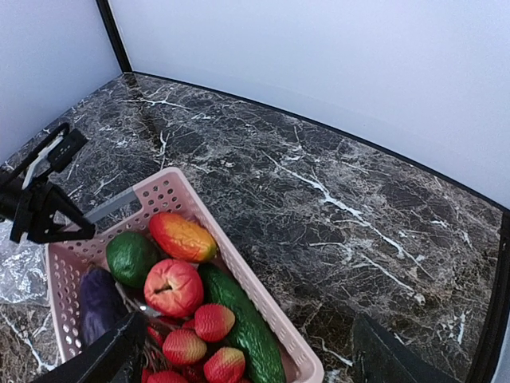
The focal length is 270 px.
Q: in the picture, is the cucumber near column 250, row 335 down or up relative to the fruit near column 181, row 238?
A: down
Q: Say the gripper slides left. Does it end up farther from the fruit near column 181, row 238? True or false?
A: False
